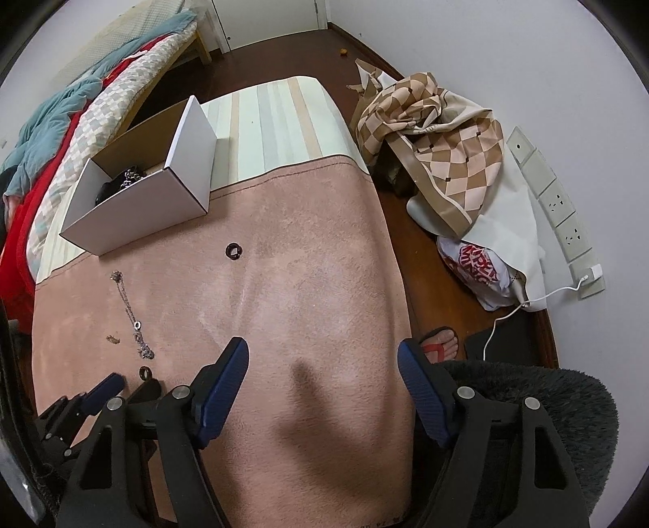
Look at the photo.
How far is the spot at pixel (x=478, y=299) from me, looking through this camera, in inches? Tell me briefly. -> The estimated depth of the spot at pixel (x=478, y=299) from the camera is 22.3 in.
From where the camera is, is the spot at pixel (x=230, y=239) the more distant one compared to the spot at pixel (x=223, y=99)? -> no
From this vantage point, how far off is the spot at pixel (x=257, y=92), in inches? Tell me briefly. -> The spot at pixel (x=257, y=92) has a depth from the camera of 10.9 in.
